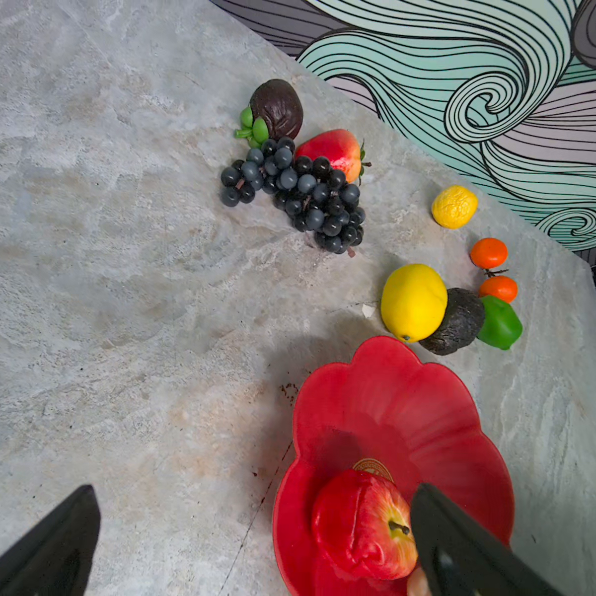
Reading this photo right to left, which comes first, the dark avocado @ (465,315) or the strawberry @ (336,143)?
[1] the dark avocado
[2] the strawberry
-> 1
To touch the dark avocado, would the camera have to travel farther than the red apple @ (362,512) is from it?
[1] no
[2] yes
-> 2
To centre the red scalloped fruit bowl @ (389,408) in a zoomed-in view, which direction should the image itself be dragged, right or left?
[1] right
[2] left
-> 2
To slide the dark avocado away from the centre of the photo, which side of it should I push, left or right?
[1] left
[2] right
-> 1
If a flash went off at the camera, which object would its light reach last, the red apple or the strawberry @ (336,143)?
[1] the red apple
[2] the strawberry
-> 2
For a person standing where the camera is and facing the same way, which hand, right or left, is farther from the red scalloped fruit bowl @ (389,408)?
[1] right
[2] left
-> 2
